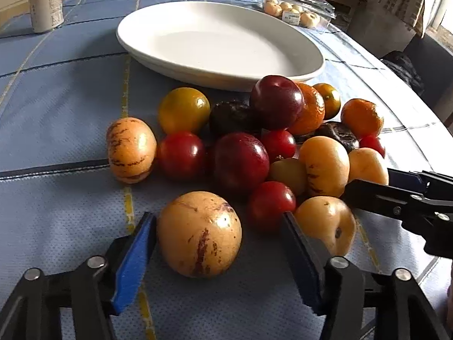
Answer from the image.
how far between the tan speckled melon pear @ (199, 234) and the pale drink can @ (46, 7)
[cm] 43.1
Judging by the image, how wide do you think the tan speckled melon pear is (cm)? 4.0
Which is closer to where the photo was taken from, the empty white oval dish or the tan speckled melon pear? tan speckled melon pear
